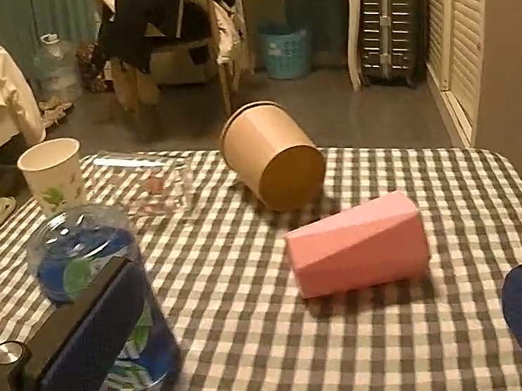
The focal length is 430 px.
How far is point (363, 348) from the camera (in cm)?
25.8
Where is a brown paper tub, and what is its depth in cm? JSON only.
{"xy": [265, 146], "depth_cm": 39.3}
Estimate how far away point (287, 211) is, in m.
0.41
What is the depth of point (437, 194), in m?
0.42
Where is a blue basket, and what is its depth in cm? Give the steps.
Location: (284, 46)
Edge pixels: (261, 51), (310, 51)
Apparent size = 310 - 261 = 49 px
Physical size ≈ 29.3 cm
Depth = focal length * physical size / apparent size = 430 * 29.3 / 49 = 257.1 cm
